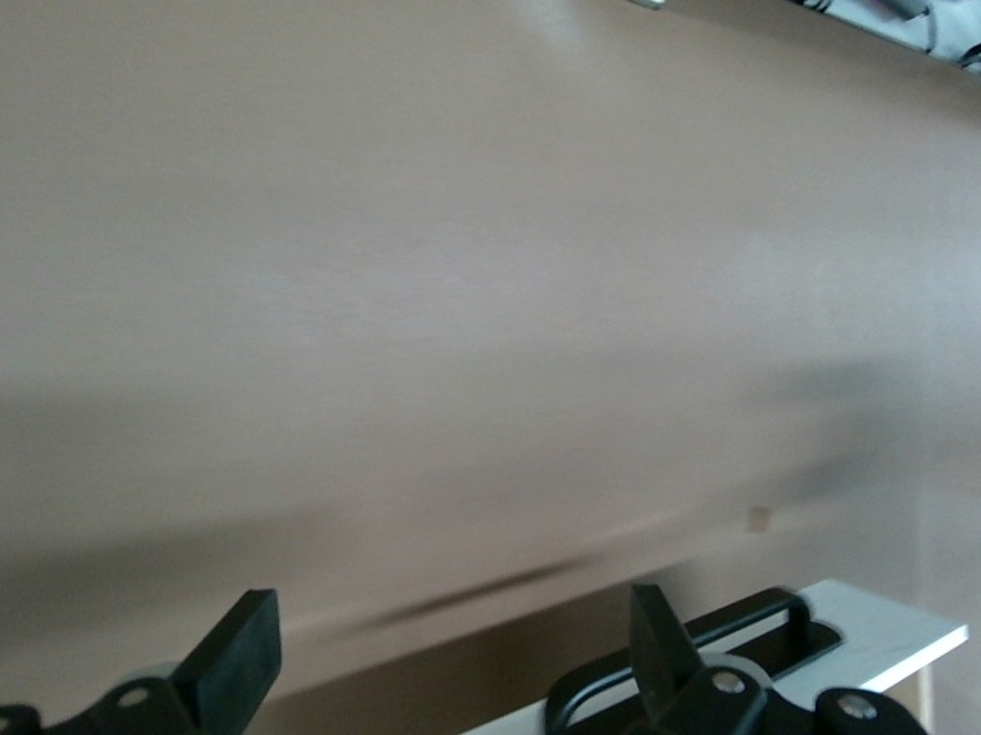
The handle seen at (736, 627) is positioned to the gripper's right.
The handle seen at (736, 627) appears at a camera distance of 13 inches.
